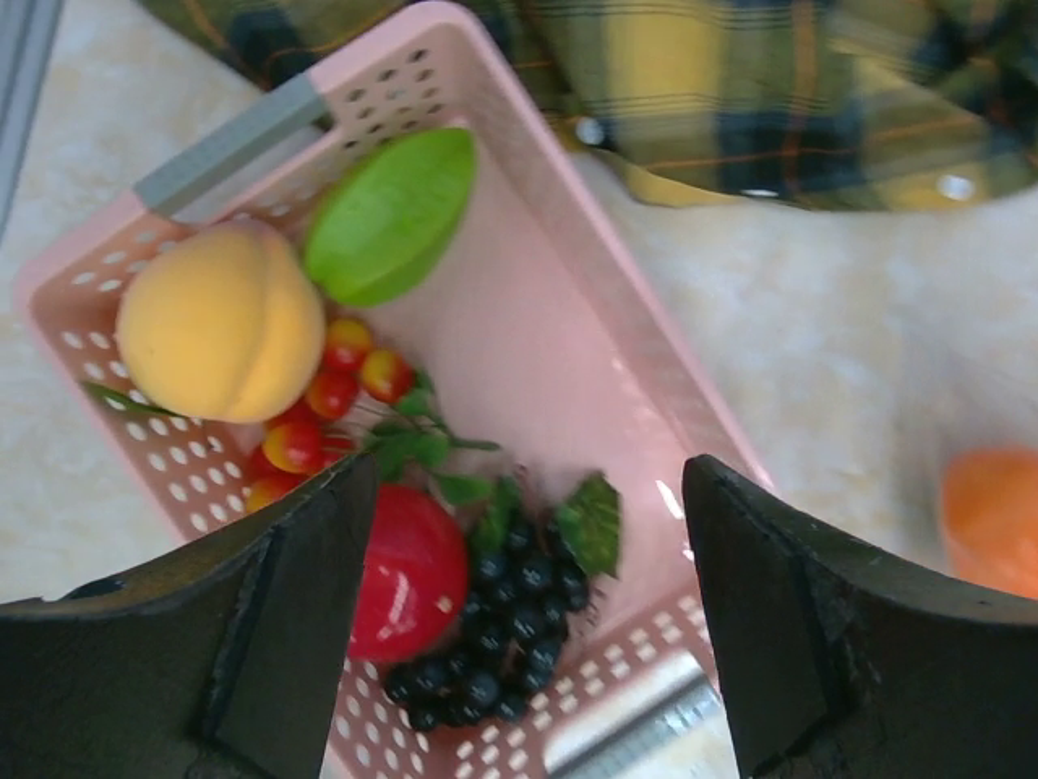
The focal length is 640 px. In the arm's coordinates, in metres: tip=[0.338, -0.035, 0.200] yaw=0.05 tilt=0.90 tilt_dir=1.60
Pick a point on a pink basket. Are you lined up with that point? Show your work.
Pink basket: pixel (542, 336)
Going straight down, the gripper lands at: (524, 439)
Error right in the image: about 0.010 m
Error up in the image: about 0.052 m
Image right, in the arm's axes = (cos(yaw), sin(yaw)) = (cos(0.05), sin(0.05)) = (0.999, 0.050)
Image up, in the arm's axes = (-sin(yaw), cos(yaw)) = (-0.050, 0.999)
Move = error right * image right + error up * image up = 0.010 * (0.999, 0.050) + 0.052 * (-0.050, 0.999) = (0.007, 0.052) m
New position = tip + move = (0.338, -0.035) + (0.007, 0.052) = (0.345, 0.017) m
Distance to move = sqrt(0.007^2 + 0.052^2) = 0.052 m
Lined up (within 0.02 m)? 0.052 >= 0.02, so no
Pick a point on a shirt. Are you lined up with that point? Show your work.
Shirt: pixel (808, 104)
Going straight down, the gripper lands at: (524, 439)
Error right in the image: about 0.135 m
Error up in the image: about 0.159 m
Image right, in the arm's axes = (cos(yaw), sin(yaw)) = (cos(0.05), sin(0.05)) = (0.999, 0.050)
Image up, in the arm's axes = (-sin(yaw), cos(yaw)) = (-0.050, 0.999)
Move = error right * image right + error up * image up = 0.135 * (0.999, 0.050) + 0.159 * (-0.050, 0.999) = (0.127, 0.166) m
New position = tip + move = (0.338, -0.035) + (0.127, 0.166) = (0.465, 0.131) m
Distance to move = sqrt(0.127^2 + 0.166^2) = 0.209 m
Lined up (within 0.02 m)? 0.209 >= 0.02, so no
